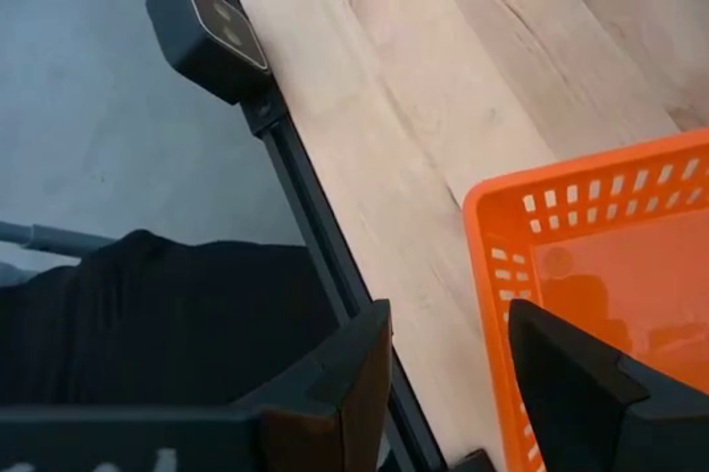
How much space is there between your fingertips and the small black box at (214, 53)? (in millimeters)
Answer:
178 mm
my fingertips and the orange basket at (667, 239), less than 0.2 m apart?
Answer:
yes
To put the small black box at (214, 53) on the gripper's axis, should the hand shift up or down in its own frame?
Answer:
up
